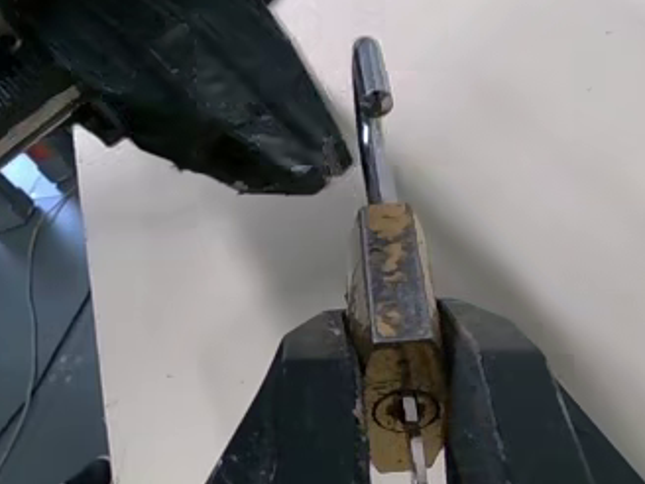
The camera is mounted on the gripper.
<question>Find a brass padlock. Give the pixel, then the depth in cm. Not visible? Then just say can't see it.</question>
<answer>x=392, y=315, 9.0 cm</answer>
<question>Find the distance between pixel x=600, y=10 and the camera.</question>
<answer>approx. 24.8 cm</answer>
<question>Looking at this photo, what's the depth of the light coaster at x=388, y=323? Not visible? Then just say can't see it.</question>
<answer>can't see it</answer>
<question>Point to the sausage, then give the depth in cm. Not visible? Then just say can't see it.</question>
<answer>can't see it</answer>
